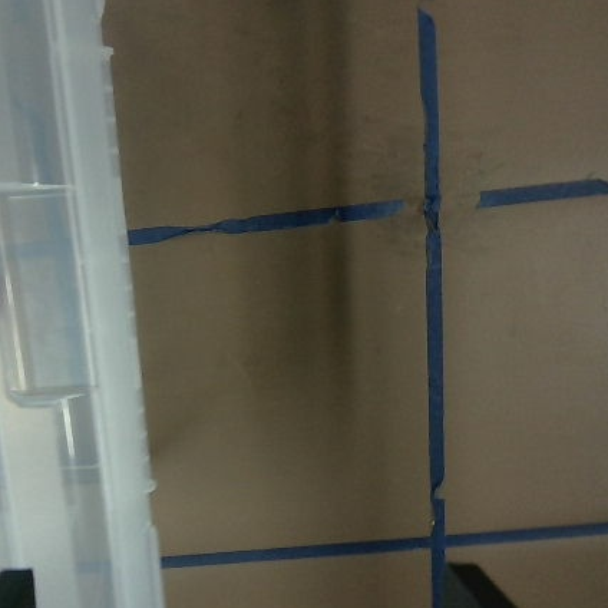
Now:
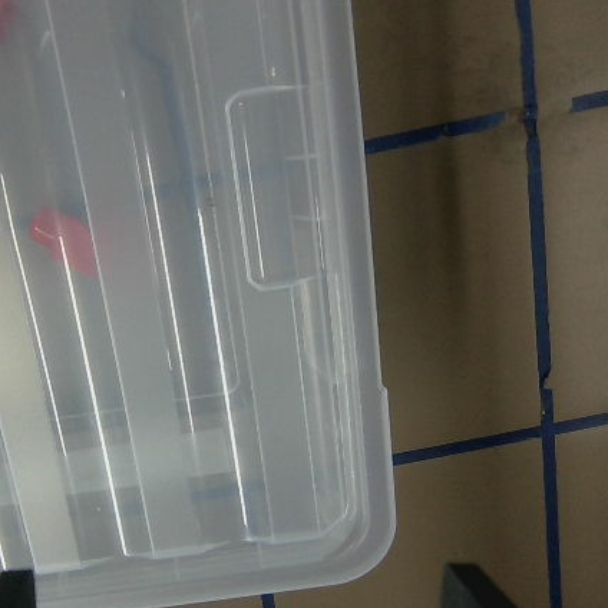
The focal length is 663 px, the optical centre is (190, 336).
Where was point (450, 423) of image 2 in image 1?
[331, 524]
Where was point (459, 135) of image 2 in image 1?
[352, 221]
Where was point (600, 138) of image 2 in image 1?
[509, 237]
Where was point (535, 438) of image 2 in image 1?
[424, 548]
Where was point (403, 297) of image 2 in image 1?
[285, 386]
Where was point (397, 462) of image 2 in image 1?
[272, 558]
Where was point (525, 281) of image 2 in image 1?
[419, 382]
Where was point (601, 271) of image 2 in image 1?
[504, 380]
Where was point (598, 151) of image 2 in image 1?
[507, 251]
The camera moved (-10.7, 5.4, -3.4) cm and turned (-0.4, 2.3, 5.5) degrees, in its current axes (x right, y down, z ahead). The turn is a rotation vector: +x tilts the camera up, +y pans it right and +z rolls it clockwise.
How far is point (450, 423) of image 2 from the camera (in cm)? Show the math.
In image 1: (331, 524)
Lens distortion: small
With the camera's turn undone = (331, 524) rotated by (0.4, -2.3, -5.5) degrees = (320, 505)
Shift in x = 320 - 450 = -130 px
Pixels from centre = 320 - 190 = 130 px
Depth = (focal length * move right - pixels from centre * move ahead) / shift = (663 * (-10.7) - 130 * (-3.4)) / (-130) = (-7094.1 - (-442)) / (-130) = -6652.1 / (-130) = 51.2 cm
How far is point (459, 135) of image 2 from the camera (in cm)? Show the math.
In image 1: (352, 221)
Lens distortion: small
With the camera's turn undone = (352, 221) rotated by (0.4, -2.3, -5.5) degrees = (312, 204)
Shift in x = 312 - 459 = -147 px
Pixels from centre = 312 - 190 = 122 px
Depth = (focal length * move right - pixels from centre * move ahead) / shift = (663 * (-10.7) - 122 * (-3.4)) / (-147) = (-7094.1 - (-414.8)) / (-147) = -6679.3 / (-147) = 45.4 cm
